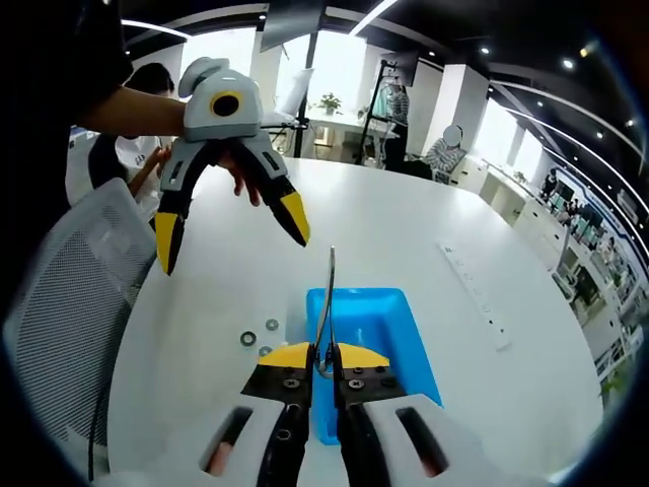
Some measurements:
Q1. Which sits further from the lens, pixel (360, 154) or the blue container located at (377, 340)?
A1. Between the blue container located at (377, 340) and pixel (360, 154), the more distant from the lens is pixel (360, 154).

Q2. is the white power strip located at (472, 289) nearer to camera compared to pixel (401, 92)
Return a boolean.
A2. true

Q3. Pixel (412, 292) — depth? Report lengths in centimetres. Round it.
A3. Pixel (412, 292) is at a depth of 33 cm.

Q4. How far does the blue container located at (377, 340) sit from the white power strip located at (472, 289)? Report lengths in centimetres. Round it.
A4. distance from the white power strip located at (472, 289) to the blue container located at (377, 340) is roughly 25 cm

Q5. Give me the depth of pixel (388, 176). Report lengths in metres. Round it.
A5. In this image, the depth of pixel (388, 176) is roughly 0.76 m.

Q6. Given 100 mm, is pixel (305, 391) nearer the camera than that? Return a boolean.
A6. true

